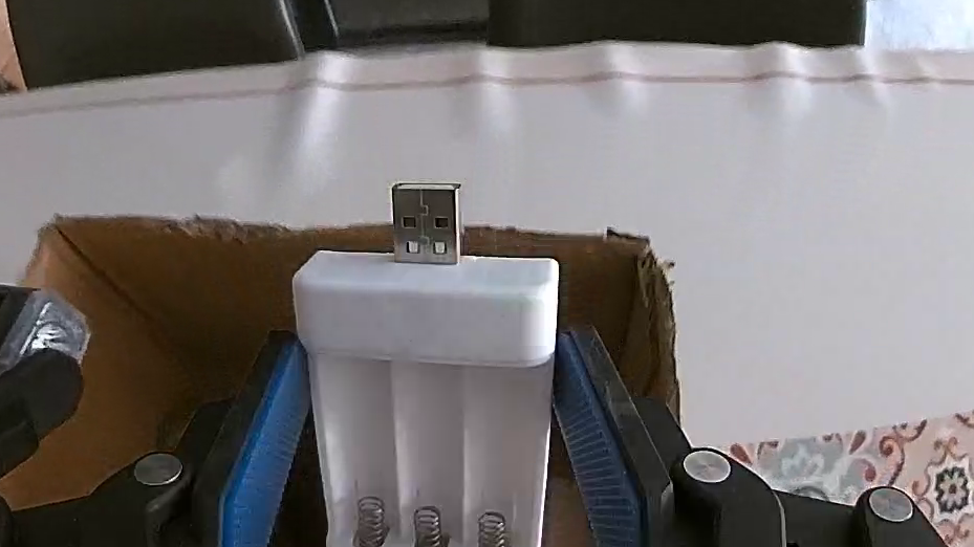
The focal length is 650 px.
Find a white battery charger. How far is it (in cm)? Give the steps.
Location: (427, 344)
Endpoints: (311, 381), (550, 395)
Size in the image = √((550 - 311)² + (395 - 381)²) = 239 px
Actual size ≈ 4.5 cm
Depth = focal length · actual size / size in the image = 650 · 4.5 / 239 = 12.2 cm
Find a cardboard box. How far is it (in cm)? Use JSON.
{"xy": [182, 306], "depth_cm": 27.6}
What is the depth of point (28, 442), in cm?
11.3
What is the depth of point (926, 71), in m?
0.40
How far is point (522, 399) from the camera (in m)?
0.11
